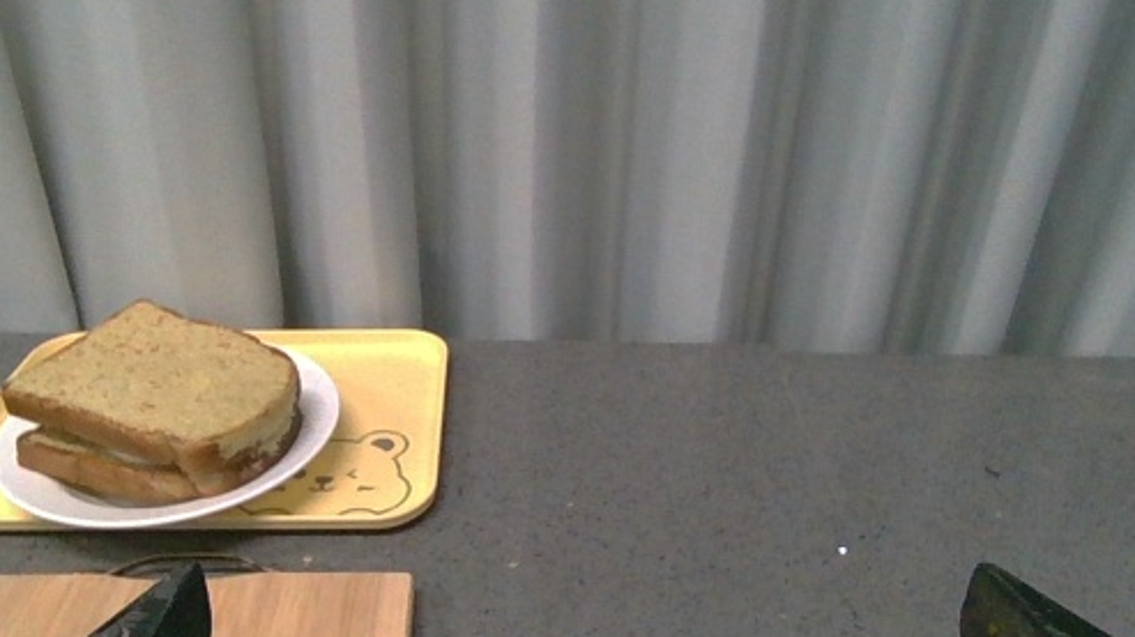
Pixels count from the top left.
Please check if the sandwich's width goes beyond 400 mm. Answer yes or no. no
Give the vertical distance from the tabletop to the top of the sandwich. 87 mm
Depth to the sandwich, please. 501 mm
